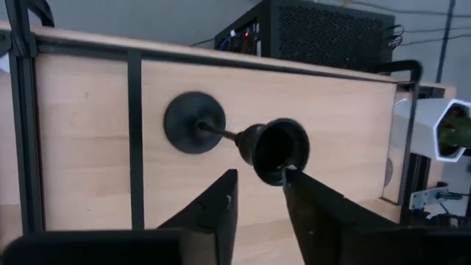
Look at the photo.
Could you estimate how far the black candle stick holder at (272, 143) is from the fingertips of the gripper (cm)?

1.9 cm in a straight line.

